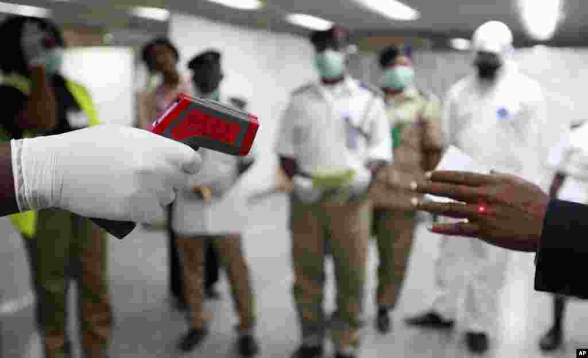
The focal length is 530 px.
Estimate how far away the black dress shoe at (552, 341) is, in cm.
232.2
